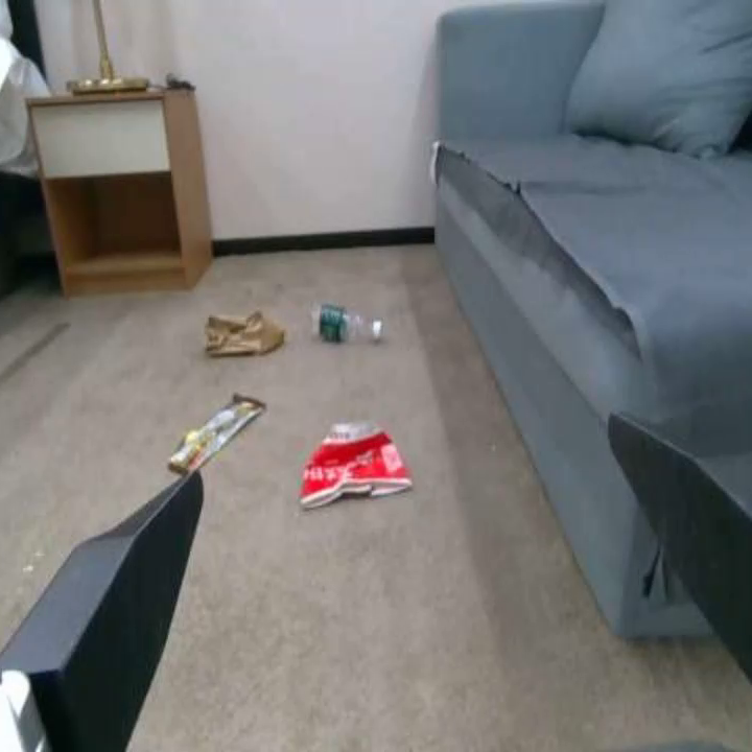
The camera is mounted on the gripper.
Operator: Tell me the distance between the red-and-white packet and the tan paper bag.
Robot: They're about 0.514 meters apart.
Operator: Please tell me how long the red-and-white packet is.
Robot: around 0.148 meters
